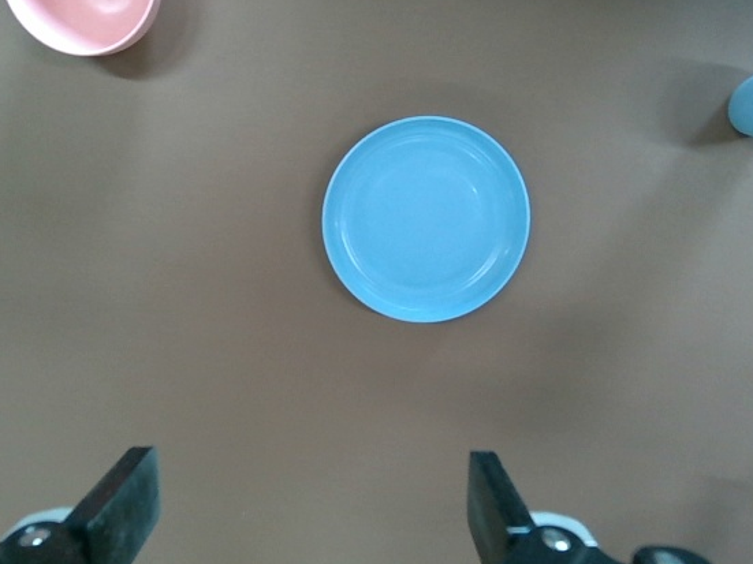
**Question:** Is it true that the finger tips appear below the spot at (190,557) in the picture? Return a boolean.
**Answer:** False

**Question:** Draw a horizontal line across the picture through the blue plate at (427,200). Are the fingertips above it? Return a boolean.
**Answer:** False

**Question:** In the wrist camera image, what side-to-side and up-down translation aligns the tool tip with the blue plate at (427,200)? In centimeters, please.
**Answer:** right by 8.7, up by 8.8

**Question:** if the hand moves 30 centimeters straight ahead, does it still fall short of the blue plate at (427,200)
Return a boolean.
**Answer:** True

